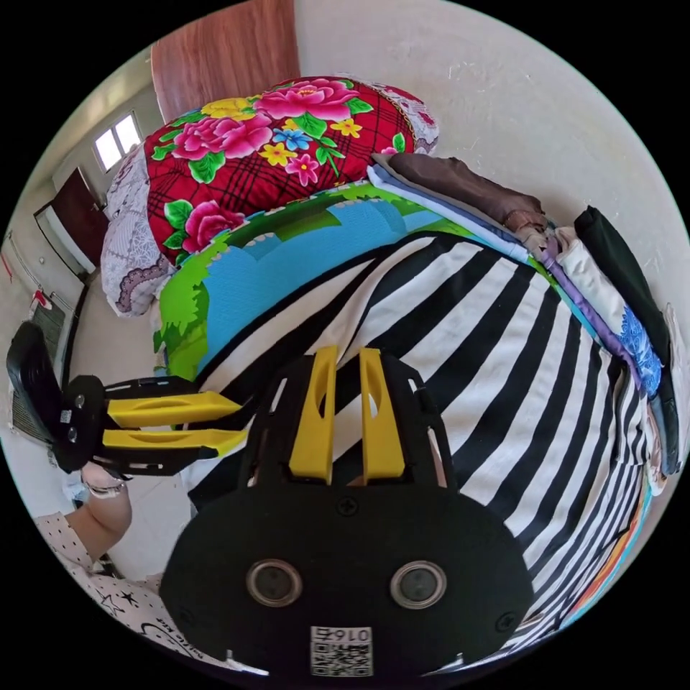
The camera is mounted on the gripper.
[request] how far behind pixel (497,457), depth-wise, is pixel (245,305)? [cm]
[reply] 10.0 cm.
[request] how far between pixel (413,355) and pixel (245,305)
[cm]
[reply] 22.9 cm.
[request] Pixel (213,222) and pixel (394,300): which of them is farther from the lens?
[reply] Pixel (213,222).
[request] Quick one: pixel (408,458) nearer the lens than pixel (413,355)? Return a boolean.
[reply] True
[request] How much is the distance from pixel (394,300) to pixel (497,457)? [cm]
[reply] 21.7 cm.
[request] I'd like to know the distance between pixel (408,458) and pixel (235,457). [cm]
[reply] 19.6 cm.
[request] how far away is pixel (235,457) from the camera in this shot
[cm]
[reply] 17.6 cm.
